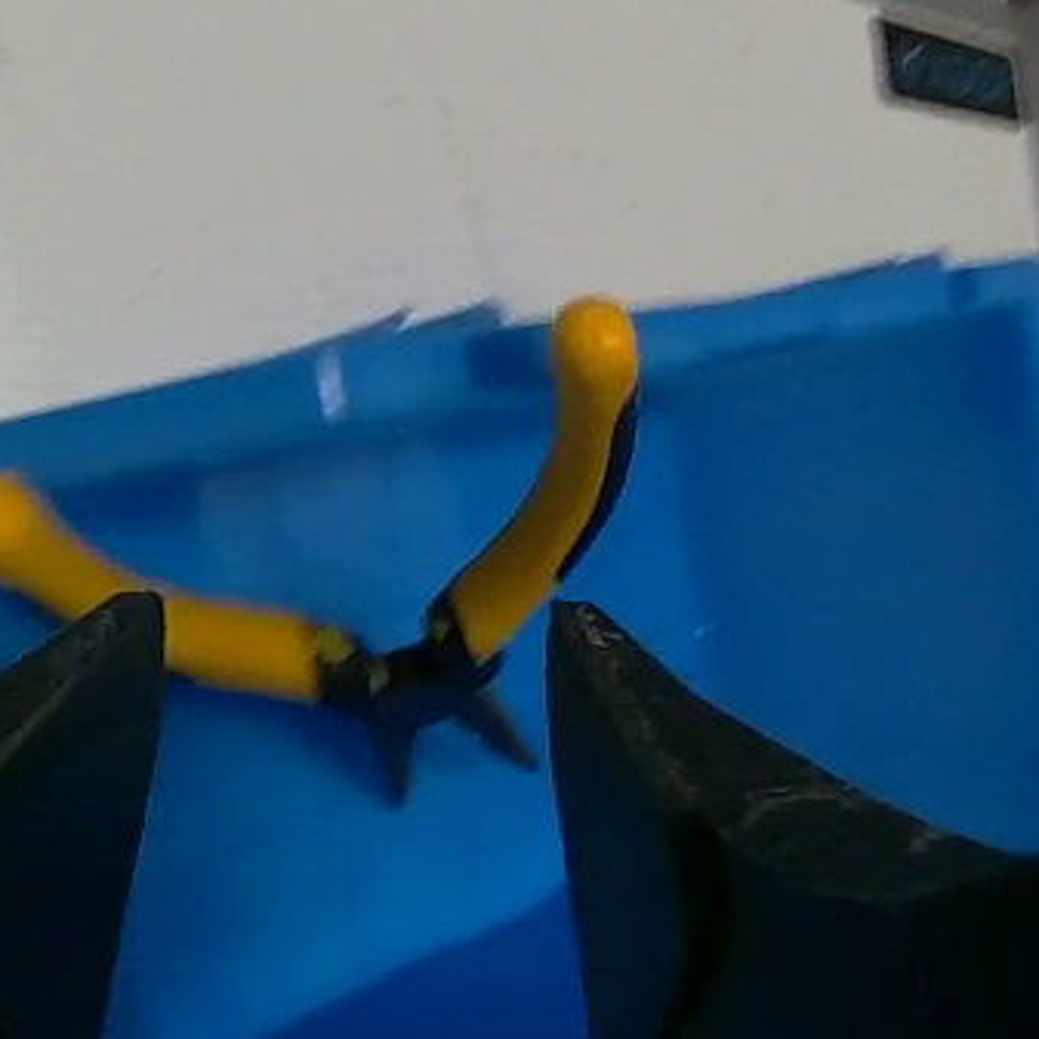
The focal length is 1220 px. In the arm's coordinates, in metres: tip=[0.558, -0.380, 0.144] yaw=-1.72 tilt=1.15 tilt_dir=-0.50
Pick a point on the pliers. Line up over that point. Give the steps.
Pliers: pixel (226, 645)
Going straight down, the gripper lands at: (27, 643)
Offset right in the picture ~ 0.016 m
Offset up in the picture ~ -0.002 m
Picture right, in the arm's axes = (cos(yaw), sin(yaw)) = (cos(-1.72), sin(-1.72)) = (-0.149, -0.989)
Picture up, in the arm's axes = (-sin(yaw), cos(yaw)) = (0.989, -0.149)
Move = offset right * picture right + offset up * picture up = 0.016 * (-0.149, -0.989) + (-0.002) * (0.989, -0.149) = (-0.004, -0.016) m
New position = tip + move = (0.558, -0.380) + (-0.004, -0.016) = (0.554, -0.396) m
Length of the move = sqrt((-0.004)**2 + (-0.016)**2) = 0.016 m
Lined up already (within 0.02 m)? 0.016 < 0.02, so yes
